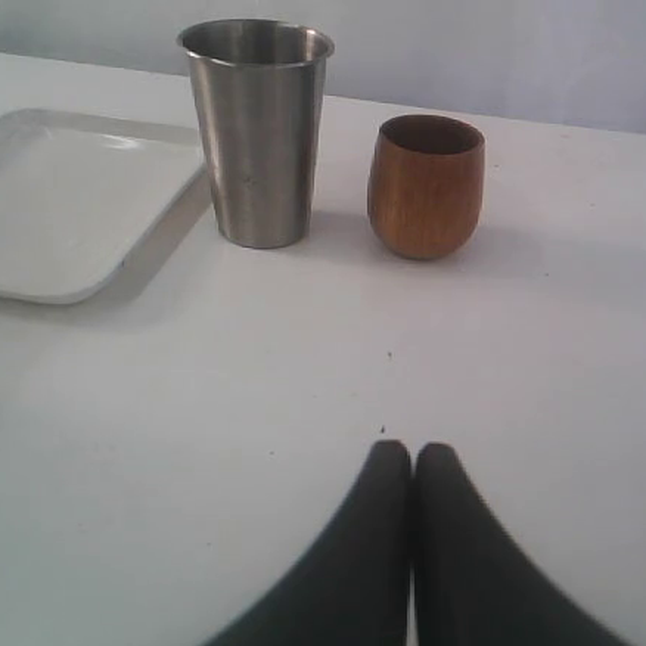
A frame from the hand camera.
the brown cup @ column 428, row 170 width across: 7.2 cm
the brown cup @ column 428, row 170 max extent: 10.1 cm
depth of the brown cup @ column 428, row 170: 44.2 cm
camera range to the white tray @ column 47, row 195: 52.3 cm
